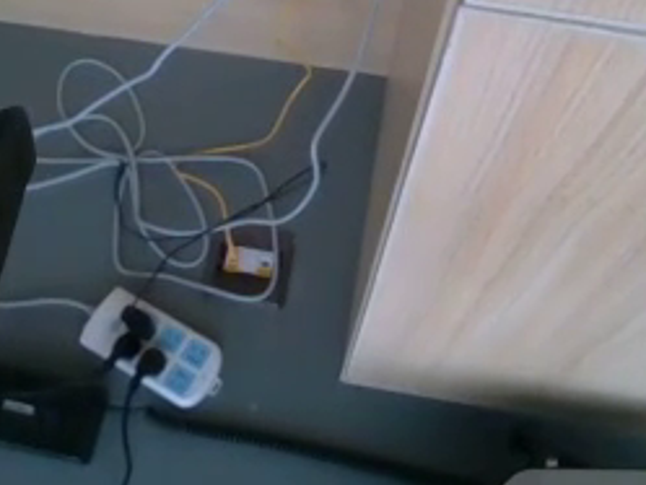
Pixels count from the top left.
Depth estimate for the spot at pixel (x=364, y=315), please. (in cm)
77.8 centimetres.
what is distance between the spot at pixel (x=115, y=232) and the spot at pixel (x=623, y=437)
(in cm)
65.9 centimetres.
Can you tell how far the spot at pixel (x=175, y=330) is from the camera, in cm?
103.8 centimetres.
Tell me the distance from the camera to the spot at pixel (x=258, y=133). (in cm)
115.3 centimetres.
Is the spot at pixel (x=276, y=201) in excess of 200 centimetres from the lens? (Y/N)
N.
Calculate the distance from the spot at pixel (x=175, y=330) to the spot at pixel (x=206, y=24). (in cm)
41.0 centimetres.
How far do you reckon the spot at pixel (x=276, y=201) is from the spot at pixel (x=364, y=315), in cm?
37.8 centimetres.
